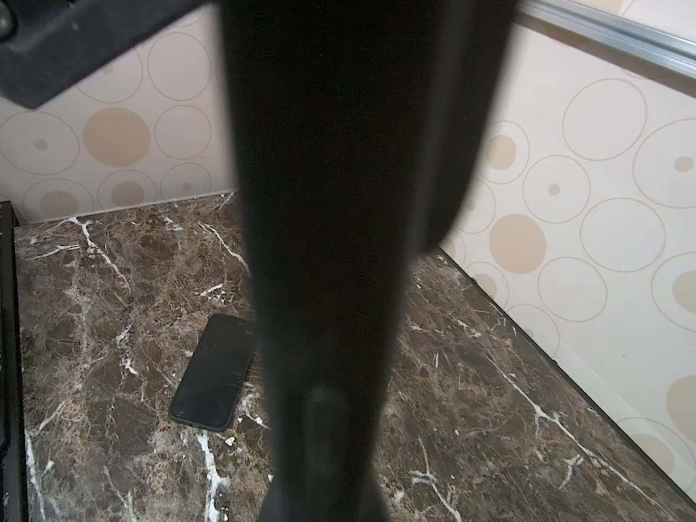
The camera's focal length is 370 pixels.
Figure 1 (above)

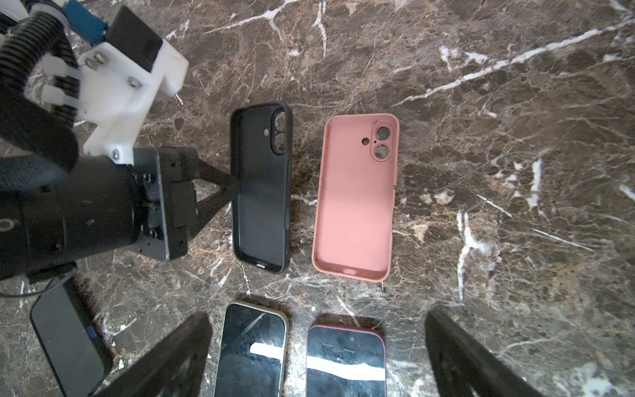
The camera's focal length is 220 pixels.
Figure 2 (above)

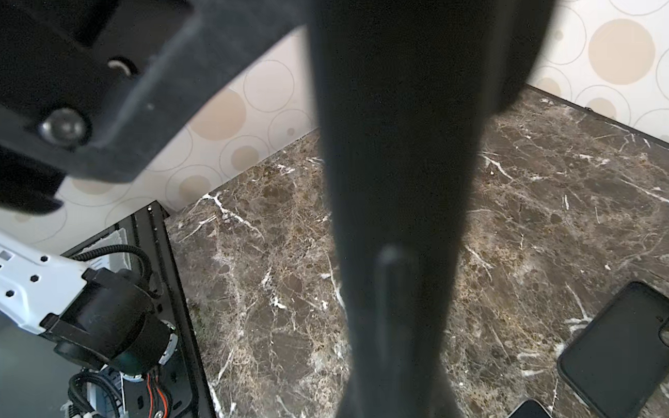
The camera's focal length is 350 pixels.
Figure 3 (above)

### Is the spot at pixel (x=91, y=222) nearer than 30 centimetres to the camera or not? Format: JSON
{"result": false}

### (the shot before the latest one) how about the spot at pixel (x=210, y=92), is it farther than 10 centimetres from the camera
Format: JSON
{"result": true}

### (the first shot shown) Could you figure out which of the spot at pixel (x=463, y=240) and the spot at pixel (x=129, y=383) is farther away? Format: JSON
{"result": "spot at pixel (x=463, y=240)"}

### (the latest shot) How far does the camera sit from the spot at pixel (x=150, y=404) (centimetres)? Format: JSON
{"result_cm": 47.8}

